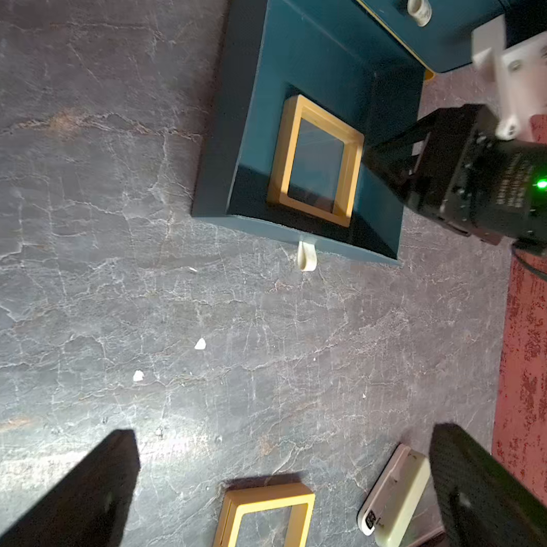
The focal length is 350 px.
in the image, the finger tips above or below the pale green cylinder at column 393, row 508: above
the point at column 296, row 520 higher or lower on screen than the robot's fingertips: lower
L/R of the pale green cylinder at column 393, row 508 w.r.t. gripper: right
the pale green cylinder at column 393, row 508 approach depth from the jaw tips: 16 cm
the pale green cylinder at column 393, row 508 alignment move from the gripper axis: right: 12 cm; down: 33 cm
